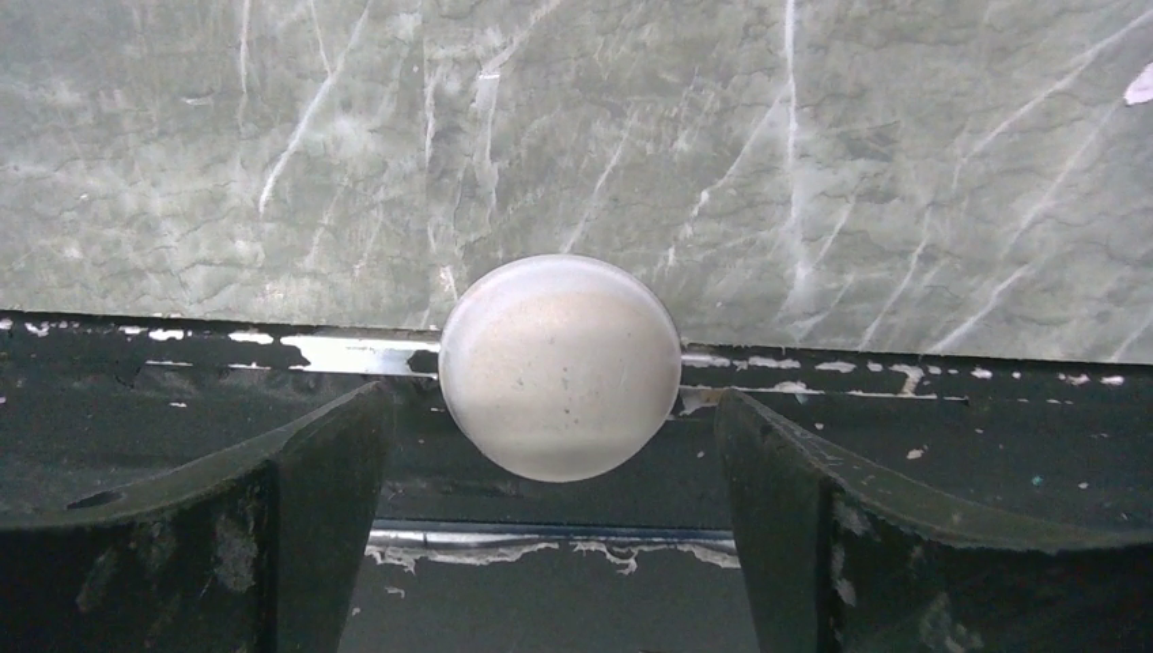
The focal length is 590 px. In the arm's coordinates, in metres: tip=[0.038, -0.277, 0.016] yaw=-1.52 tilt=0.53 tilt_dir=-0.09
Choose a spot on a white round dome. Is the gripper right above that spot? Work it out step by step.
White round dome: pixel (558, 339)
Going straight down, the gripper lands at: (551, 399)
Offset right in the image ≈ 0.002 m
Offset up in the image ≈ 0.018 m
Image right, in the arm's axes = (cos(yaw), sin(yaw)) = (cos(-1.52), sin(-1.52)) = (0.051, -0.999)
Image up, in the arm's axes = (-sin(yaw), cos(yaw)) = (0.999, 0.051)
Move = offset right · image right + offset up · image up = 0.002 · (0.051, -0.999) + 0.018 · (0.999, 0.051) = (0.018, -0.001) m
Target = tip + move = (0.038, -0.277) + (0.018, -0.001) = (0.056, -0.278) m
Length of the move = √(0.018² + (-0.001)²) = 0.018 m
Lined up (within 0.02 m)? 0.018 < 0.02, so yes
